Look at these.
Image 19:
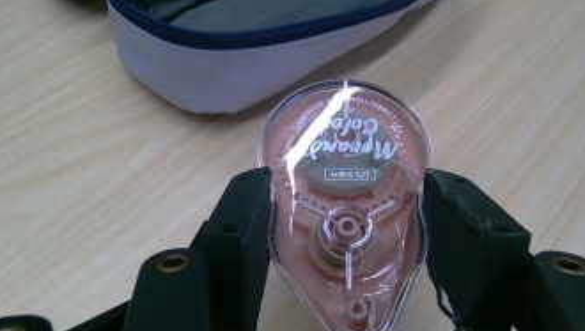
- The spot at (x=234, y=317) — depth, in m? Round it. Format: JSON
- {"value_m": 0.08}
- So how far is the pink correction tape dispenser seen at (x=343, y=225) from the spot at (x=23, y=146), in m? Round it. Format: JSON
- {"value_m": 0.17}
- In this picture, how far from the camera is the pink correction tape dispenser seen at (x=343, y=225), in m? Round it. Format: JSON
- {"value_m": 0.09}
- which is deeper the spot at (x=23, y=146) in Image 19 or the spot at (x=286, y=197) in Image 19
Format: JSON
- {"value": "spot at (x=23, y=146) in Image 19"}
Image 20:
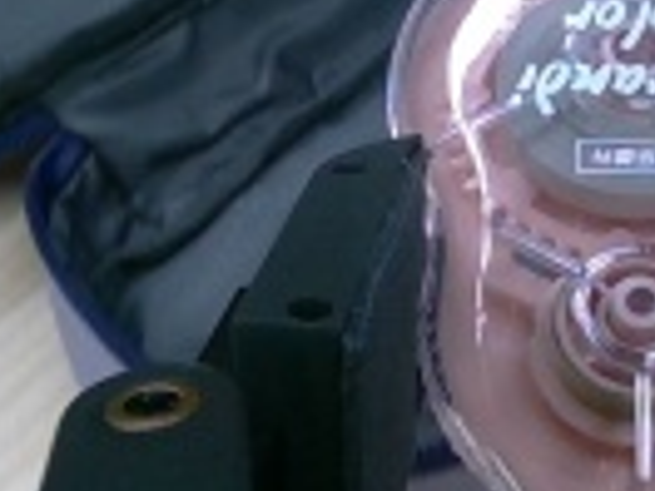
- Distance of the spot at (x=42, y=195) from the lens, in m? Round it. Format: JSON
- {"value_m": 0.22}
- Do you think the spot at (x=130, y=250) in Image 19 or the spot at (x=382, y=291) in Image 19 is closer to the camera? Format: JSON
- {"value": "spot at (x=382, y=291) in Image 19"}
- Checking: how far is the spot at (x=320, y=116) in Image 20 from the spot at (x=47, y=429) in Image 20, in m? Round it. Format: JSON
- {"value_m": 0.09}
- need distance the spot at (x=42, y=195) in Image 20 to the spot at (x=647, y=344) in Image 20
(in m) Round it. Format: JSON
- {"value_m": 0.16}
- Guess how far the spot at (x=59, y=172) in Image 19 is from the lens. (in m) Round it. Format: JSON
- {"value_m": 0.18}
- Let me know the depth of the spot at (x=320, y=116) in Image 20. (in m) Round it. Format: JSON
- {"value_m": 0.25}
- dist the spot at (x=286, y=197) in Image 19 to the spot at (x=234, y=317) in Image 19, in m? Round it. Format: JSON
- {"value_m": 0.03}
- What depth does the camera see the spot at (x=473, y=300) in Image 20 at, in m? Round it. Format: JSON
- {"value_m": 0.10}
